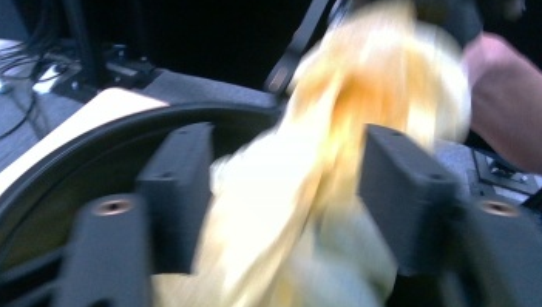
Query: Is the spot at pixel <267, 22> at a shallower depth than the spot at pixel <294, 150>?
Result: no
Query: Is the spot at pixel <3, 13> at a shallower depth than the spot at pixel <277, 20>?
Result: no
Query: Is the spot at pixel <229, 25> at a shallower depth than the spot at pixel <439, 50>?
Result: no
Query: Depth reading at the spot at pixel <283, 20>?
Result: 1.23 meters
